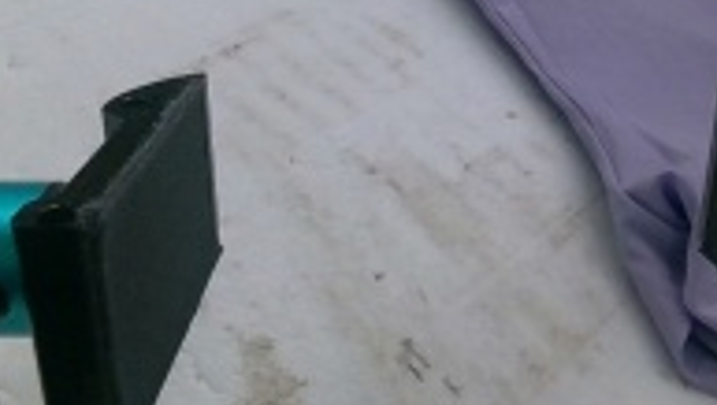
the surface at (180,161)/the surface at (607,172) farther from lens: The surface at (607,172).
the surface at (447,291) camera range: 184 mm.
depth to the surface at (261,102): 211 mm.
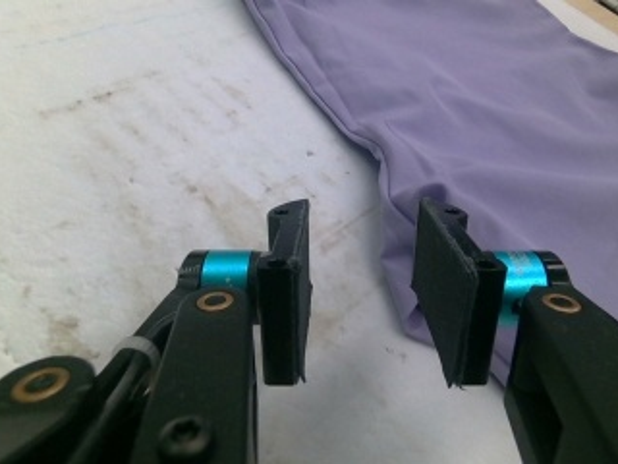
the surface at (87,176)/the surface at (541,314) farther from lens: The surface at (87,176).
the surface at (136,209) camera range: 135 mm.
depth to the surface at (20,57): 162 mm.
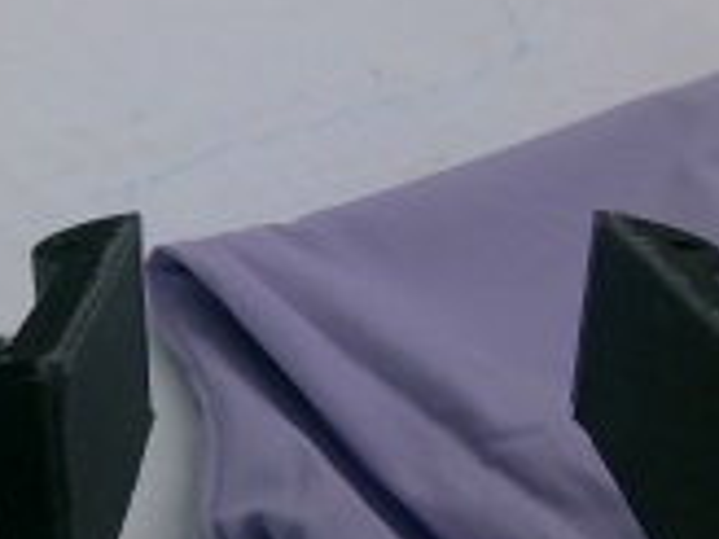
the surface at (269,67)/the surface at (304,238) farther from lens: The surface at (269,67).
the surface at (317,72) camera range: 269 mm.
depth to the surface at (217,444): 164 mm.
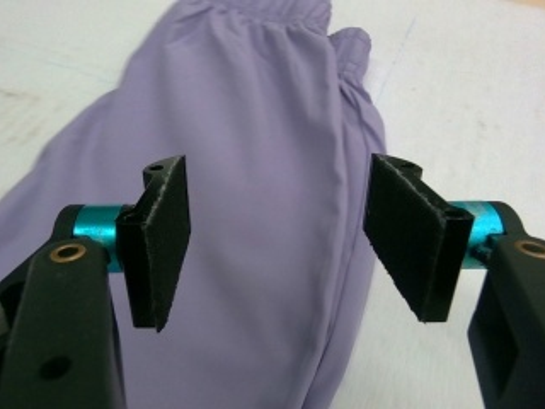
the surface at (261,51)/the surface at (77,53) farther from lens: The surface at (77,53).
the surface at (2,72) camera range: 263 mm.
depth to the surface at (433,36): 272 mm.
